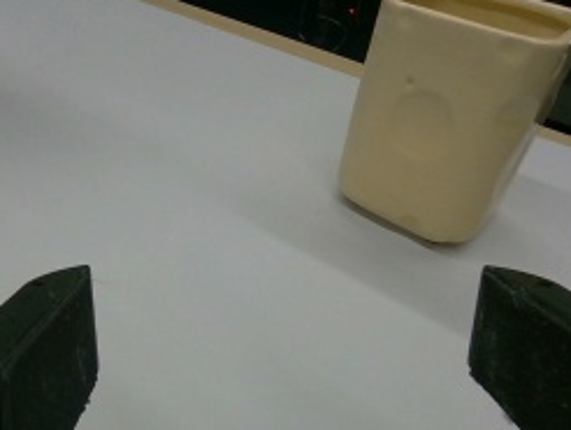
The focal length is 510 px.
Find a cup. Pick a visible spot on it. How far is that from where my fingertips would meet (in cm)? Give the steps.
Where the fingertips would meet: at (279, 291), depth ~ 11.2 cm
Cup: at (458, 112), depth ~ 22.2 cm
Forward = object depth - fingertip depth = 22.2 - 11.2 = 11.0 cm
Right of the fingertips ~ 8.8 cm
Down from the fingertips ~ -7.2 cm
Total distance = sqrt(forward**2 + right**2 + down**2) = sqrt(11.0**2 + 8.8**2 + (-7.2)**2) = 15.8 cm
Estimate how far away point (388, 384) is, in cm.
20.0
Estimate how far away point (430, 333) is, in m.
0.223
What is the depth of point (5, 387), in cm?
6.3
